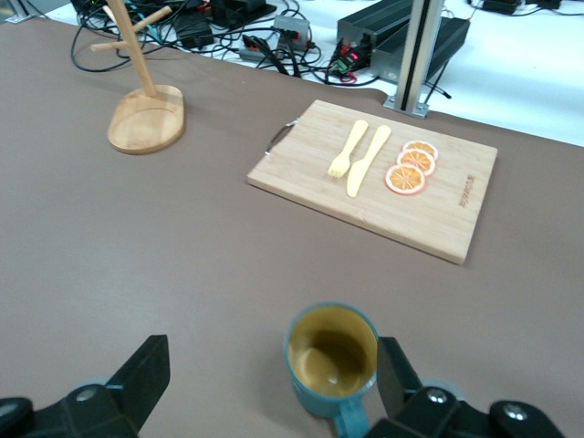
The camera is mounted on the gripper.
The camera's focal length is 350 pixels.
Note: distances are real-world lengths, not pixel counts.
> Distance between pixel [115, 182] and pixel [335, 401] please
486 mm.
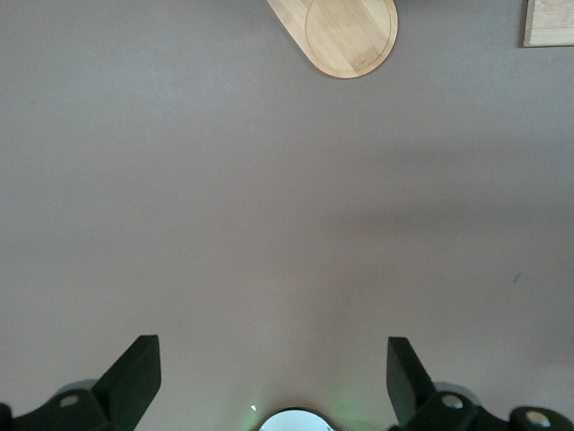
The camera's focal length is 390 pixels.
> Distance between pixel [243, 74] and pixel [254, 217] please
217 mm.
